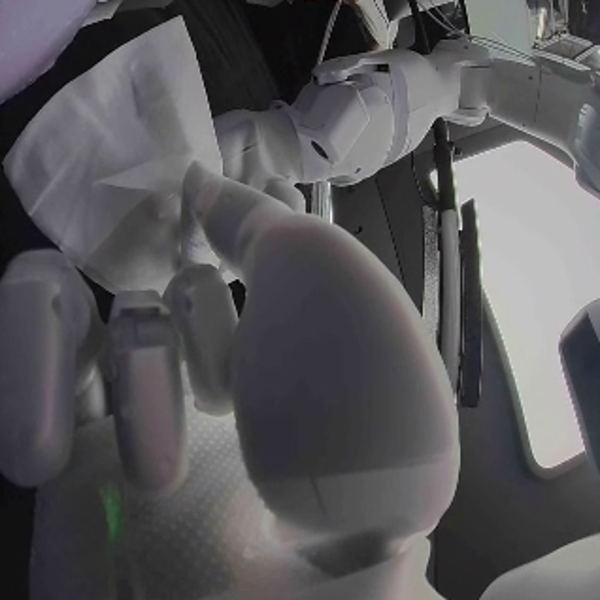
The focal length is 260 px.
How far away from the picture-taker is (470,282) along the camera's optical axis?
0.49 meters

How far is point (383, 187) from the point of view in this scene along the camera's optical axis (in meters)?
2.46

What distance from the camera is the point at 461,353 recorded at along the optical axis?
491 mm

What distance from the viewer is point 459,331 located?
497 millimetres

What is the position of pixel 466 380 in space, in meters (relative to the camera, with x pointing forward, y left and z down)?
(0.470, -0.349, 0.137)

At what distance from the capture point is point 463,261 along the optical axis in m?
0.52

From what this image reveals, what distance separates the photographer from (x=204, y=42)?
3.569ft

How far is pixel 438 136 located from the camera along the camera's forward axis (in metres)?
0.58

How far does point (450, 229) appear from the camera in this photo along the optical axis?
53.8 cm

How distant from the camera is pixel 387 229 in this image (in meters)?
2.17
